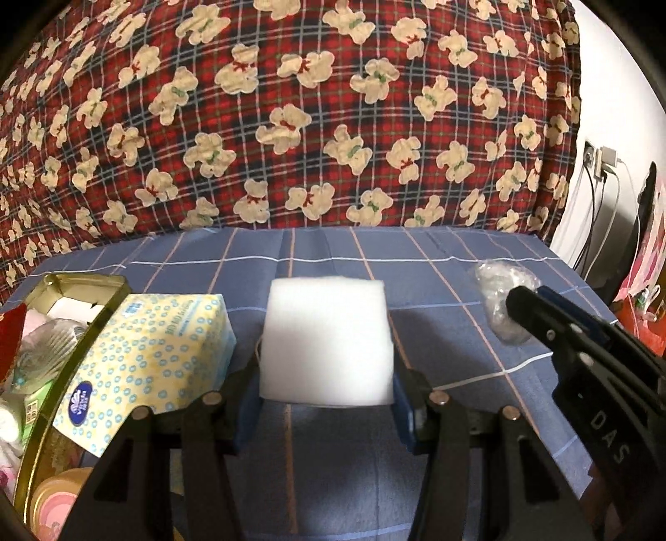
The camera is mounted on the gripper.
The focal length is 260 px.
[request] Is the bear-print plaid backdrop at (312, 125) or the white foam block at (326, 339) the nearer one?
[reply] The white foam block.
[request] Which one is more in the foreground, the point at (187, 467) or the point at (328, 337)?
[reply] The point at (187, 467).
[request] From where the camera sits, does the point at (388, 294) lie nearer than the point at (412, 266)?
[reply] Yes.
